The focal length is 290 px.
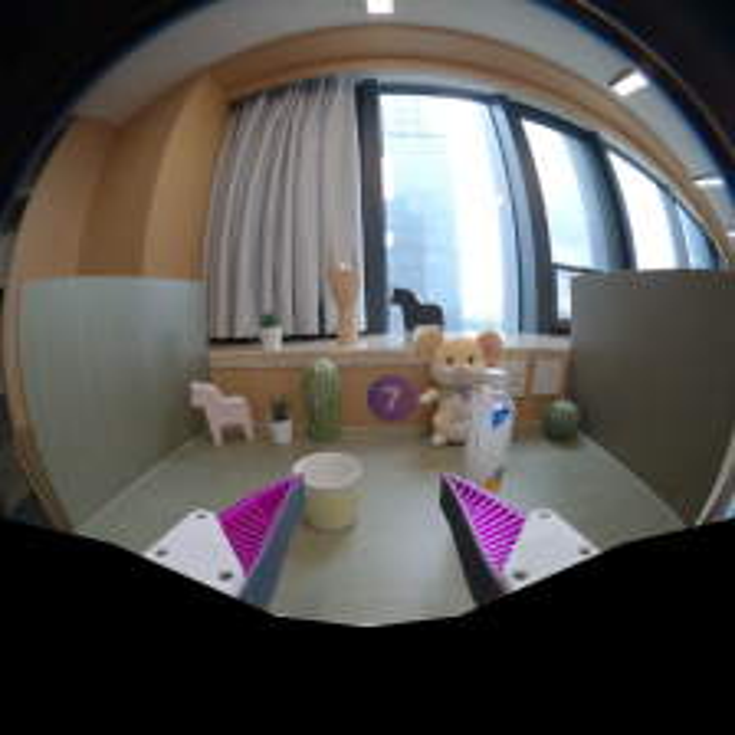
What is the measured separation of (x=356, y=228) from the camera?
970mm

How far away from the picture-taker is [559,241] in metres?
1.118

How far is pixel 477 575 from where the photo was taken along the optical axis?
0.075 metres

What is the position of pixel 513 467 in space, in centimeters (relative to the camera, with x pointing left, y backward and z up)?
(-28.2, -48.2, -19.6)

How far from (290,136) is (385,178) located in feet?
1.638

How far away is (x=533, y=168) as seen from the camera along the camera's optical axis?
3.216 ft

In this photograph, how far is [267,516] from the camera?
0.105 meters

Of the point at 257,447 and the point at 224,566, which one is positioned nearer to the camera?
the point at 224,566

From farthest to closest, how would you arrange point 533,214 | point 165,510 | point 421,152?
point 421,152
point 533,214
point 165,510

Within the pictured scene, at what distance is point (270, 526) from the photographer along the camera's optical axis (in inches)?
3.82

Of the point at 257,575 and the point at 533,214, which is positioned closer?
the point at 257,575

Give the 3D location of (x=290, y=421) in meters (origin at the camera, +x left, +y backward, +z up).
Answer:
(0.178, -0.631, -0.126)

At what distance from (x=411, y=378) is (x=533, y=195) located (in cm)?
113.9

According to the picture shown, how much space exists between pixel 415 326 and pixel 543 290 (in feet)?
2.666

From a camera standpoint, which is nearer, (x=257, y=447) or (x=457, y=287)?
(x=257, y=447)

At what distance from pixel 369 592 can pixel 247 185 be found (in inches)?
47.94

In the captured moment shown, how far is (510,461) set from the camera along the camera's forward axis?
0.507m

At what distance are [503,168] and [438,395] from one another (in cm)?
134.3

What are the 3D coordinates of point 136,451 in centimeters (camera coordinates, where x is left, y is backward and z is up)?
(45.9, -40.3, -16.7)

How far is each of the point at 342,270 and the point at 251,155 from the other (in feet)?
2.451

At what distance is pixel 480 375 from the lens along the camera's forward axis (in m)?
0.572

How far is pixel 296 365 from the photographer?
696 millimetres

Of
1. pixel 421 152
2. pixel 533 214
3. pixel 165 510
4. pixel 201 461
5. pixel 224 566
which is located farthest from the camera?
pixel 421 152
